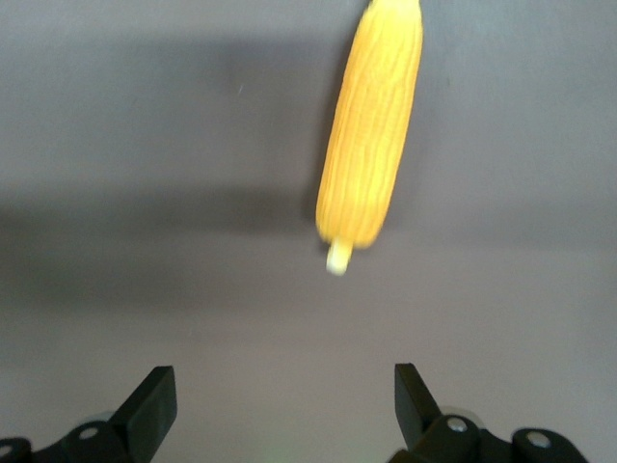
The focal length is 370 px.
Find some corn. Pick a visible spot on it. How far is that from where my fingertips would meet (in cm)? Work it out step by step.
Where the fingertips would meet: at (286, 368), depth ≈ 16.4 cm
Corn: at (376, 98), depth ≈ 21.7 cm
Ahead = object depth - fingertip depth = 21.7 - 16.4 = 5.3 cm
Right of the fingertips ≈ 4.9 cm
Down from the fingertips ≈ -13.8 cm
Straight-line distance = sqrt(ahead^2 + right^2 + down^2) = sqrt(5.3^2 + 4.9^2 + (-13.8)^2) = 15.6 cm
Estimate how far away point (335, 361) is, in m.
0.370
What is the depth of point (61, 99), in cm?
27.3
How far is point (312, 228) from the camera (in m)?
0.305
